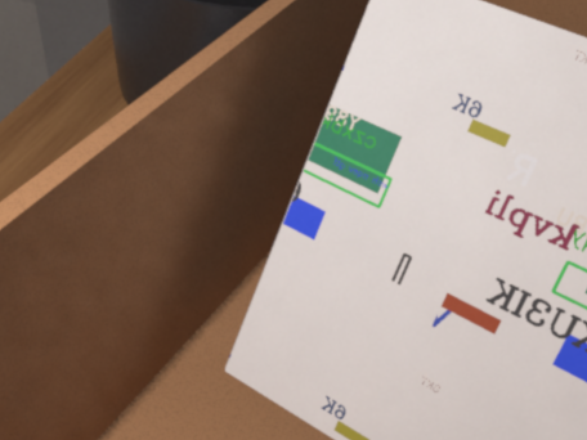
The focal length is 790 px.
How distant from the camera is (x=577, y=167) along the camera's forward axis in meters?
0.30

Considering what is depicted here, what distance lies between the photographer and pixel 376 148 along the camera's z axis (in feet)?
1.10

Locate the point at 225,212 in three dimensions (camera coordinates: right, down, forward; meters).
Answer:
(-0.034, -0.004, 0.394)

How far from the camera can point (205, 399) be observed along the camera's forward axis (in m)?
0.40

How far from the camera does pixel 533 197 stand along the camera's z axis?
0.31m

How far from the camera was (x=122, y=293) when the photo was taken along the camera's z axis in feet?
1.11

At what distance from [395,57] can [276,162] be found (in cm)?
11.3

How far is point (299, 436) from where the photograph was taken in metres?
0.39

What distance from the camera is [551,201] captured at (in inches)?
12.18

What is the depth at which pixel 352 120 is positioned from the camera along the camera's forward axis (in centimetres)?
33.9

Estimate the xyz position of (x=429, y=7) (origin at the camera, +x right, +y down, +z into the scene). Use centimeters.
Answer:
(5.5, -8.6, 32.0)

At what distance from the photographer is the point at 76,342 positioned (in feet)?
1.06

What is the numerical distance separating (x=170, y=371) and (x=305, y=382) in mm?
86

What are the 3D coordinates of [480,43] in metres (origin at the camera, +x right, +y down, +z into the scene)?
(0.073, -0.070, 0.313)
